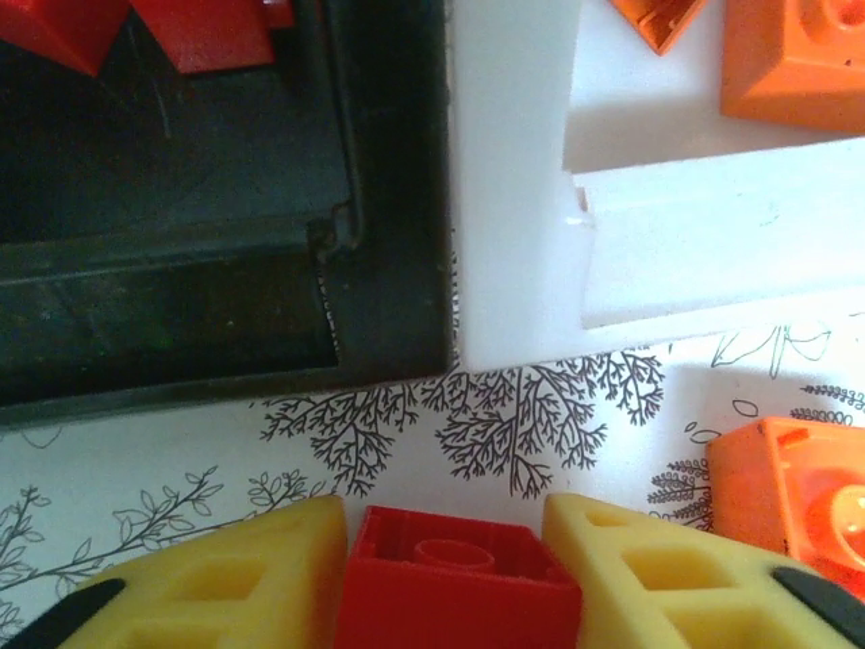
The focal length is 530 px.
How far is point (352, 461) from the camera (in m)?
0.10
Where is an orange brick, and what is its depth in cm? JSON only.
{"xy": [791, 494], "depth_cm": 8.4}
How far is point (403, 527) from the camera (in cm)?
9.1
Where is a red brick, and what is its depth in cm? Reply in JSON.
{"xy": [457, 588], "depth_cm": 6.8}
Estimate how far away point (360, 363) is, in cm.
6.9
